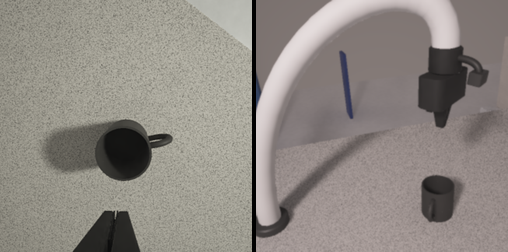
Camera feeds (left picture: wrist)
- If you stretched a string from the spot at pixel x=182, y=248 straight to the spot at pixel x=145, y=93, how long would it be? Tell me briefly.
- It's about 31.1 centimeters.
- Using depth, how far is the mug at x=126, y=149 from the spot at pixel x=154, y=173? Tell me briefly.
- The distance is about 6.9 centimeters.
- So how far away from us is the spot at pixel x=88, y=165 in this picture? Tell me briefly.
- Around 36.8 centimeters.
- How far does the camera sit from the spot at pixel x=137, y=35? Tell me briefly.
- Close to 33.1 centimeters.
- Determine whether the spot at pixel x=94, y=102 is located at a distance greater than 50 centimeters from the camera.
- No.
- what depth is the mug at x=126, y=149 at
Tell me briefly.
- Somewhere near 35.6 centimeters.
- Range to the spot at pixel x=182, y=248? Tell me briefly.
- It's roughly 38.3 centimeters from the lens.
